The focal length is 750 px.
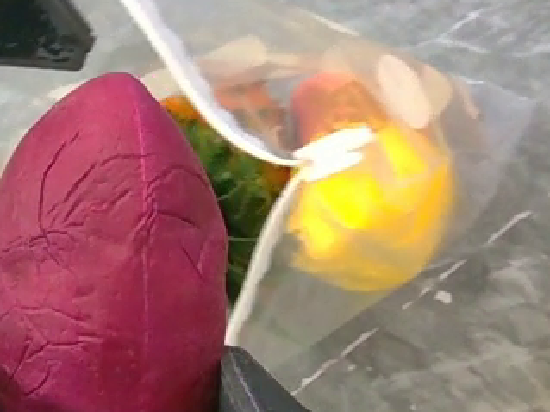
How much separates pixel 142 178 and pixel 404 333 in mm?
308

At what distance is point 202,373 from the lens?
4.95 inches

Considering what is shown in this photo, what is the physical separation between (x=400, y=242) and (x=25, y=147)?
0.216 m

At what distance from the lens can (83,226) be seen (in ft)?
0.391

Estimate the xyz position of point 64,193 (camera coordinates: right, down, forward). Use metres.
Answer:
(-0.035, -0.002, 0.121)

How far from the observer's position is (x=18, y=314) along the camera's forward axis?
0.118 m

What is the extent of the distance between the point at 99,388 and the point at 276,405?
0.030 metres

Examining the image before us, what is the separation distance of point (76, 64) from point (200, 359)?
154 mm

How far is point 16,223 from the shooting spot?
4.81 inches

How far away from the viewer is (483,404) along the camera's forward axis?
1.276 feet

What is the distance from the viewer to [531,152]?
0.435 meters

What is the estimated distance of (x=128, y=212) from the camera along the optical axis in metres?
0.120

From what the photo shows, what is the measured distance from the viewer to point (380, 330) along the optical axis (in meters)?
0.410

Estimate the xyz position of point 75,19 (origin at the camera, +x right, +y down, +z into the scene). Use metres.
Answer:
(-0.065, -0.061, 0.241)

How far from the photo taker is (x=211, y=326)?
128mm

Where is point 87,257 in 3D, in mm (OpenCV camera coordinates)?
(-30, 8, 118)
